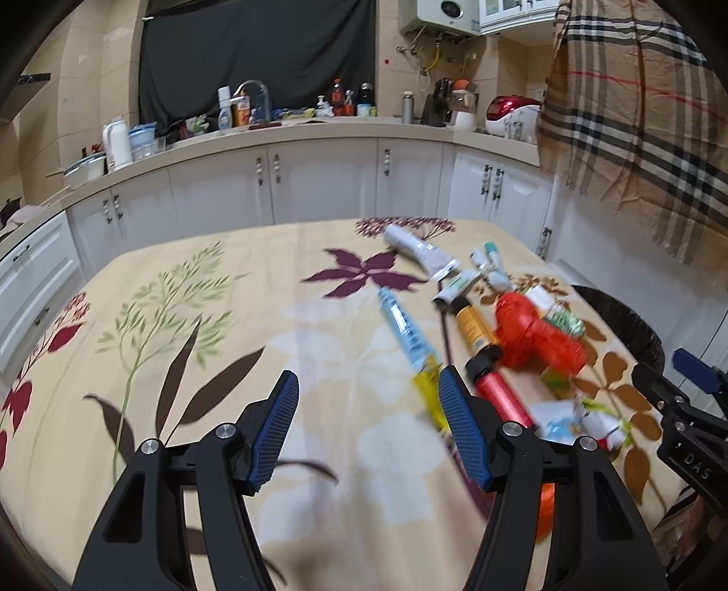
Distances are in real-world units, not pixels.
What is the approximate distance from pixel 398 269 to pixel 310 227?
18.4 cm

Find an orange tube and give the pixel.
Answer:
(473, 328)

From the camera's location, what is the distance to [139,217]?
878 millimetres

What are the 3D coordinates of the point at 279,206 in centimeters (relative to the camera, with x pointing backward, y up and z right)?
(-105.4, 40.6, -36.4)

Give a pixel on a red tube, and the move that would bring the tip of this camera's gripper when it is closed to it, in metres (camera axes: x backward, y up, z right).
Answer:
[500, 396], offset (-0.032, -0.025, 0.088)

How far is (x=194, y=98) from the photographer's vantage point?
1.046m

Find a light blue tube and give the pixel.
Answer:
[405,328]

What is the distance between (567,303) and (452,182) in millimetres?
1032

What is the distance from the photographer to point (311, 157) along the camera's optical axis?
3.169 feet

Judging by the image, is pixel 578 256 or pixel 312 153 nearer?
pixel 578 256

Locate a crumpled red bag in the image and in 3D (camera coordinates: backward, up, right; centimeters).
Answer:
[532, 337], at (-18.5, -2.4, 12.5)

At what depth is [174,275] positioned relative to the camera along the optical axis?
1.037 feet

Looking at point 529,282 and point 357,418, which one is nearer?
point 357,418

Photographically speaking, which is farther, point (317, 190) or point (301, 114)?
point (301, 114)

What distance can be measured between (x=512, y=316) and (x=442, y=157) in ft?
3.630

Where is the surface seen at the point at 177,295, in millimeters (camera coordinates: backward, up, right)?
(-278, 12, -228)

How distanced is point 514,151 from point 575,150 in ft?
0.897

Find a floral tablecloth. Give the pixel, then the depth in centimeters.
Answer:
[227, 318], 24.7 centimeters

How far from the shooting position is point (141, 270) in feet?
1.096

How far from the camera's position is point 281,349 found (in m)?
0.220

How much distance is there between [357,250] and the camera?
0.364 meters

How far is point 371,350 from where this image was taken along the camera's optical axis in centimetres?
22.2

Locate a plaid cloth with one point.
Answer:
[637, 114]
